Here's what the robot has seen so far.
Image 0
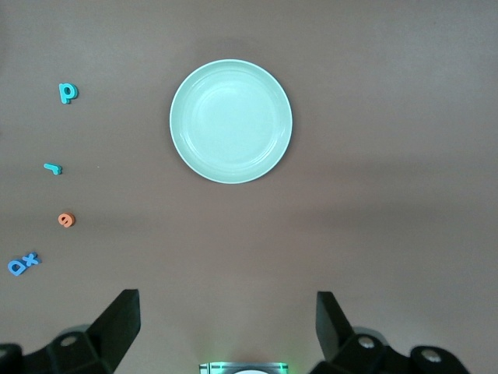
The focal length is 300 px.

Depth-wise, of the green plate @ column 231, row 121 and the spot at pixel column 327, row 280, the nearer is the green plate @ column 231, row 121.
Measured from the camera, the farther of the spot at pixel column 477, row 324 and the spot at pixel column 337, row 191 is the spot at pixel column 477, row 324.
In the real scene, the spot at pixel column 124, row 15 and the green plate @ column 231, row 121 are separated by 9.1 inches, point to point.
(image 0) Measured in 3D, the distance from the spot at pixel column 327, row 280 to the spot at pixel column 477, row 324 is 13.4 inches.
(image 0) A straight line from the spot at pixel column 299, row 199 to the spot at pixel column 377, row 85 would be 9.1 inches long.
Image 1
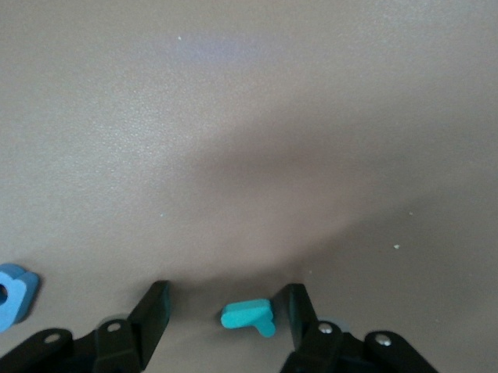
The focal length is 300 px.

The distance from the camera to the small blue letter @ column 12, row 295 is 5.7 inches.
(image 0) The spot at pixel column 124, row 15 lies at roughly 18.3 inches from the camera.
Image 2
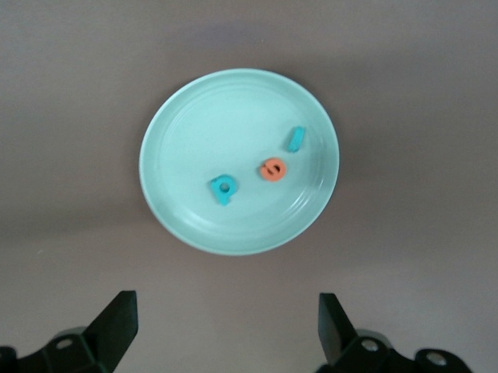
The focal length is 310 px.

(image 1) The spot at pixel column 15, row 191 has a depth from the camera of 5.8 inches.
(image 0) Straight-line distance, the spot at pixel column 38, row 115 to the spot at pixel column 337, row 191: 21.1 inches.
